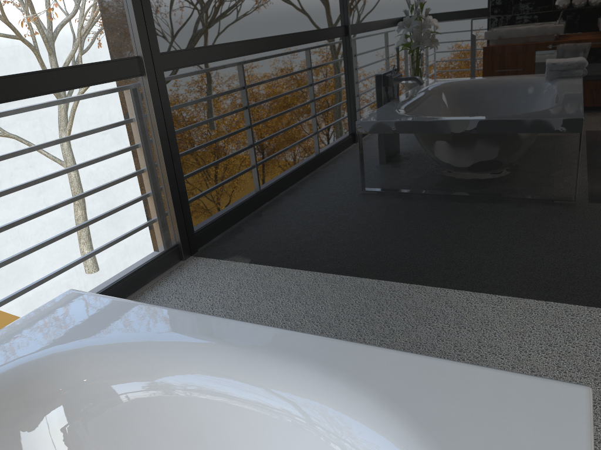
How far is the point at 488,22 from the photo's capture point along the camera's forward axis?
5.99ft

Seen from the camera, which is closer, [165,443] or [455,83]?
[165,443]

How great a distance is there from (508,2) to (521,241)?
0.89m

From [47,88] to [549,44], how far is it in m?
1.87

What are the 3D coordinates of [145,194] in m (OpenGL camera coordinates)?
(-1.94, 0.31, -6.51)

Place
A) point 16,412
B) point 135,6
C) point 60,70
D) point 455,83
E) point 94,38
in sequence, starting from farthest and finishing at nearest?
1. point 94,38
2. point 135,6
3. point 60,70
4. point 455,83
5. point 16,412

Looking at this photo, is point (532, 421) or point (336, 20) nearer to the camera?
point (532, 421)

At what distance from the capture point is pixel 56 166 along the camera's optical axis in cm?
378

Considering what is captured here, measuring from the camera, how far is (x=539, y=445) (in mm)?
805

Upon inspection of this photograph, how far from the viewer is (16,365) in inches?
45.9

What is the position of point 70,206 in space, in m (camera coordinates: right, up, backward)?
(-1.70, 0.10, -3.83)

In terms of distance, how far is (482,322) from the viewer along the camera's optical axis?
79.0 inches

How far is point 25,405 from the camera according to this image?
1127 millimetres

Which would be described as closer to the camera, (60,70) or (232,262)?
(60,70)

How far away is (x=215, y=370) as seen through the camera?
1111mm

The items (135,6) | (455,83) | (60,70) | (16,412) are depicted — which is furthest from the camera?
(135,6)

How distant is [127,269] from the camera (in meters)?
5.92

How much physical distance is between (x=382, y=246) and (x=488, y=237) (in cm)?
46

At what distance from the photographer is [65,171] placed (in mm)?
5569

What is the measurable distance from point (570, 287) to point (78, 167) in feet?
16.8

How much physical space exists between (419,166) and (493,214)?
345 millimetres

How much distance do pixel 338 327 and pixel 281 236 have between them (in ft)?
2.13

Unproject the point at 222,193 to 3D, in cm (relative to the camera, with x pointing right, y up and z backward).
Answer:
(-40, 13, -264)
